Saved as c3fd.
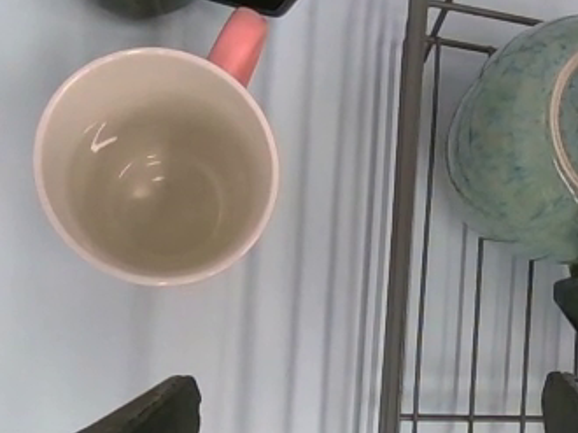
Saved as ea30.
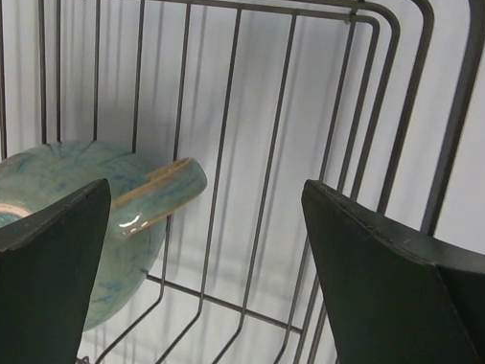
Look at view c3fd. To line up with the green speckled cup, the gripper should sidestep right.
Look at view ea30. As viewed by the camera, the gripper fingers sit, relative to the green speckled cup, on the right.
